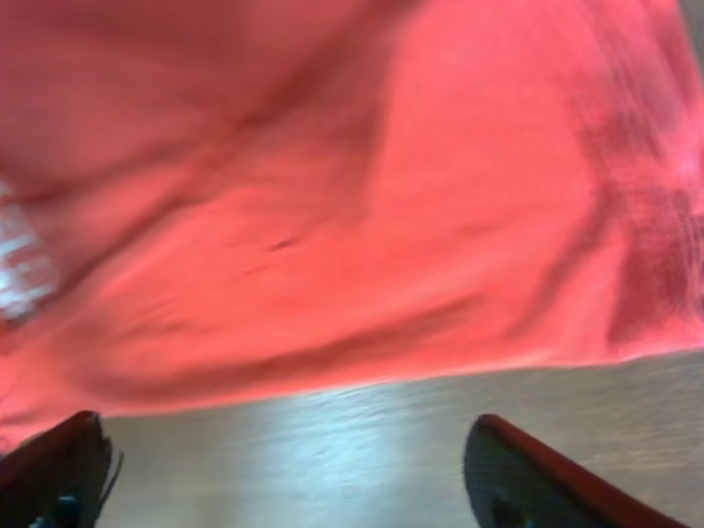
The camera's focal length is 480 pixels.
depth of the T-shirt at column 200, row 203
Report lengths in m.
About 0.238 m

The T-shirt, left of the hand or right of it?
Left

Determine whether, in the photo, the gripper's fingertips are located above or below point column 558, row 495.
Above

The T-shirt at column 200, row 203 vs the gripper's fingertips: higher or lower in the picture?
Higher

